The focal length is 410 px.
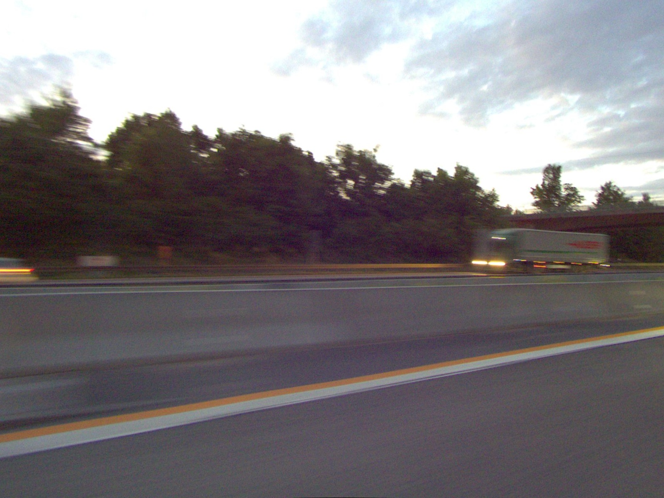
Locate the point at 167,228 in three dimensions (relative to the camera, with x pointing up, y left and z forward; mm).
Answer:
(1582, 13124, 32945)

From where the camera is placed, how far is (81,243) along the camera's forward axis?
3033 cm

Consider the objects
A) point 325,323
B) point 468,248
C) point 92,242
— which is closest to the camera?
point 325,323

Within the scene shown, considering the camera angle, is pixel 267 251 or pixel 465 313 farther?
pixel 267 251

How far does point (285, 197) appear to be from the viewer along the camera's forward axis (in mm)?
38236

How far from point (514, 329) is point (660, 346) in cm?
226

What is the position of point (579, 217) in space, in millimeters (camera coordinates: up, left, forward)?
(4145, -33970, 55068)

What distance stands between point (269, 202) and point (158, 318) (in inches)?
1329

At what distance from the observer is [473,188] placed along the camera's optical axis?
53883 millimetres

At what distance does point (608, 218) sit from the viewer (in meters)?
53.9

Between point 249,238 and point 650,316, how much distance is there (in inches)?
1141

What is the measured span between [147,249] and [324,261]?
14852 mm

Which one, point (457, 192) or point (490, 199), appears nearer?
point (457, 192)

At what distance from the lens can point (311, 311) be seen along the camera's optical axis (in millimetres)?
6064

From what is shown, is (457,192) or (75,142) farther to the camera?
(457,192)

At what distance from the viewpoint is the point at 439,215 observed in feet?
162

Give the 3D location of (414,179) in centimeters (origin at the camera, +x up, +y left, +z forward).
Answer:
(880, -1077, 5320)

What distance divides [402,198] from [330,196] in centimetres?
792

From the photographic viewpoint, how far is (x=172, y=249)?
33.2 metres

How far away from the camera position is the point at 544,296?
853cm

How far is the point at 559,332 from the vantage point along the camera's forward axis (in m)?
7.62

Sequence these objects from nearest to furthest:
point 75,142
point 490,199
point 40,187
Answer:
point 40,187, point 75,142, point 490,199

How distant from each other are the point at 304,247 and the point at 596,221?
4207cm
